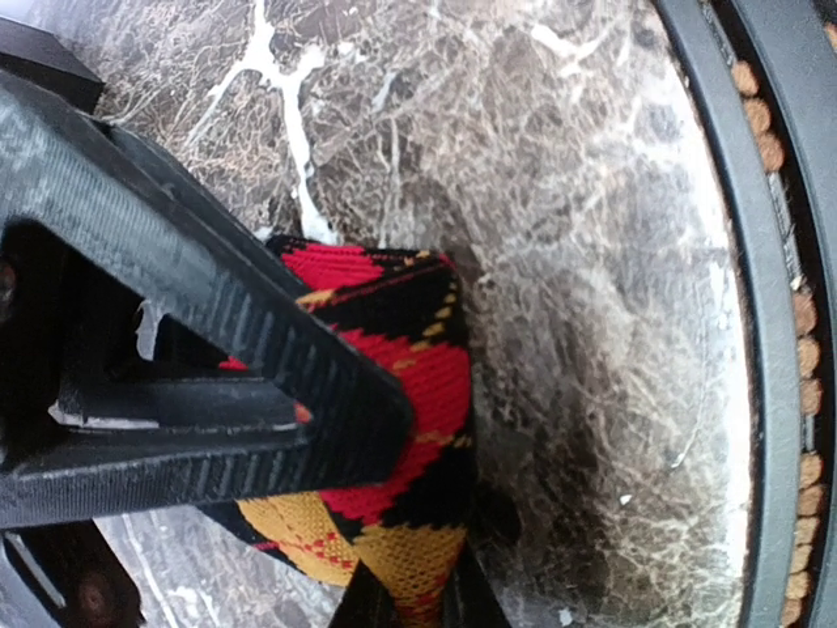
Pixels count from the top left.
Prompt: Is the black divided box at (59,75) beyond where the jaws end up after a 5.3 centimeters advance along their pointing direction? (Y/N)
Response: Y

Prompt: is the black divided box at (59,75) on the gripper's right side
(Y/N)
Response: N

Prompt: End effector frame, image vertical: up or down toward the black divided box at (59,75)? Tell me briefly.
Response: Shift up.

